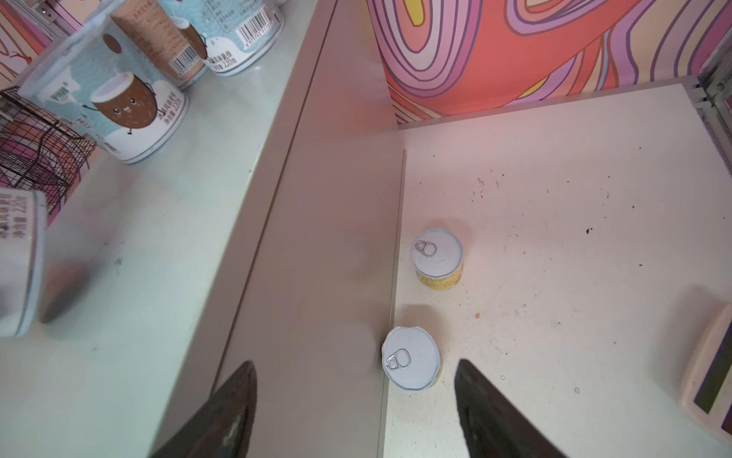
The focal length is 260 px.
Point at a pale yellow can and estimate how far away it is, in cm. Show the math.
Location: (435, 247)
Edges: (411, 259), (462, 259)
Span in pixels = 462 − 411 = 51 px
Real span ≈ 7.2 cm
Depth = focal length × real span / span in pixels = 260 × 7.2 / 51 = 36.7 cm
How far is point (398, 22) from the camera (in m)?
0.463
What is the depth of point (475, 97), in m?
0.543
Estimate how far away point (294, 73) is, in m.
0.177
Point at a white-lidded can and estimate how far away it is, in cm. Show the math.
Location: (410, 353)
Edges: (382, 358), (440, 358)
Span in pixels = 440 − 382 = 58 px
Real span ≈ 7.5 cm
Depth = focal length × real span / span in pixels = 260 × 7.5 / 58 = 33.6 cm
